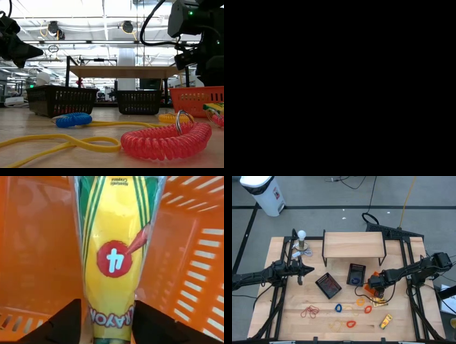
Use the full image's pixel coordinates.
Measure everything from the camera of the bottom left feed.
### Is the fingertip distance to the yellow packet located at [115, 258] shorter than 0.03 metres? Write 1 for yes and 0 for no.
0

